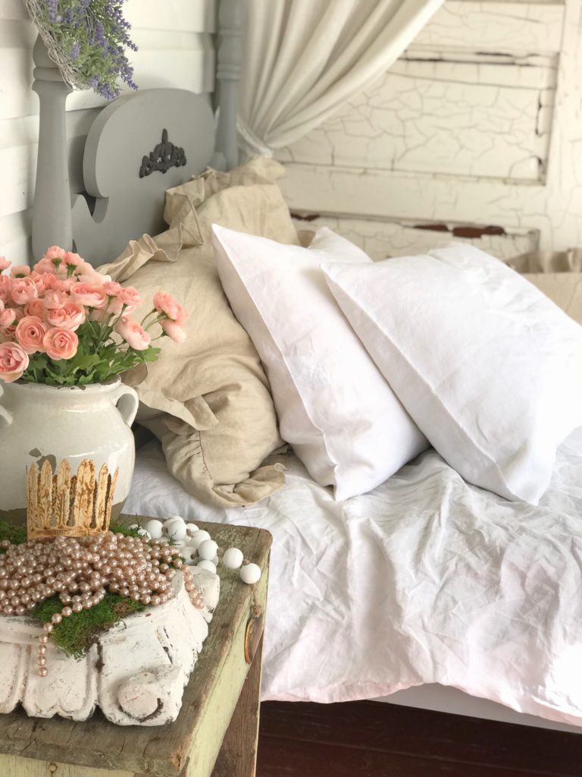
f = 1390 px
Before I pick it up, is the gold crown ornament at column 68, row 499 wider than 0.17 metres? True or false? false
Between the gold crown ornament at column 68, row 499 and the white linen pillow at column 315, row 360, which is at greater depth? the white linen pillow
